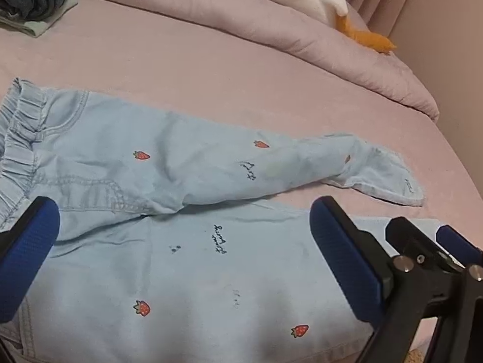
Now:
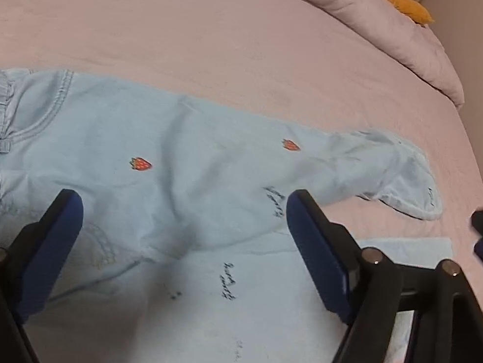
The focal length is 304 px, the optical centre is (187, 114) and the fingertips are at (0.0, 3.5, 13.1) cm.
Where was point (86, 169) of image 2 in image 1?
[100, 155]
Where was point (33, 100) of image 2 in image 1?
[60, 109]
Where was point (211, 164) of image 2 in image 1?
[197, 154]
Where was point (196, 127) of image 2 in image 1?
[183, 131]
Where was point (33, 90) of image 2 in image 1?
[60, 102]
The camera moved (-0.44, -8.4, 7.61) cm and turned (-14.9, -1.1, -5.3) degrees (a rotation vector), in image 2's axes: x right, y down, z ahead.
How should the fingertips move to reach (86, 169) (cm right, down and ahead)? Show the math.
Match in image 1: (100, 155)
Lens distortion: small
With the camera's turn undone = (100, 155) rotated by (14.9, 1.1, 5.3) degrees = (106, 68)
Parallax in y = 68 - 169 = -101 px
Pixels from centre = 68 - 114 = -46 px
Depth = (focal length × move down - pixels from centre × move ahead) / parallax = (304 × (-8.4) - (-46) × 7.61) / (-101) = (-2553.6 - (-350.06)) / (-101) = -2203.54 / (-101) = 21.8 cm
Right of the camera ≈ -7.6 cm
Down from the camera ≈ 4.2 cm
From the fingertips = (right, down, depth) - fingertips = (-7.6, 4.2, 21.8) - (0.0, 3.5, 13.1) = (-7.6, 0.7, 8.7) cm
Between the fingers? no
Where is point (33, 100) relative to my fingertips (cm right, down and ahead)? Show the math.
Match in image 1: (60, 109)
Lens distortion: noticeable, but triangulation still works here
With the camera's turn undone = (60, 109) rotated by (14.9, 1.1, 5.3) degrees = (66, 16)
Parallax in y = 16 - 100 = -84 px
Pixels from centre = 16 - 114 = -98 px
Depth = (focal length × move down - pixels from centre × move ahead) / parallax = (304 × (-8.4) - (-98) × 7.61) / (-84) = (-2553.6 - (-745.78)) / (-84) = -1807.82 / (-84) = 21.5 cm
Right of the camera ≈ -12.0 cm
Down from the camera ≈ -1.0 cm
From the fingertips = (right, down, depth) - fingertips = (-12.0, -1.0, 21.5) - (0.0, 3.5, 13.1) = (-12.0, -4.5, 8.4) cm
Between the fingers? no
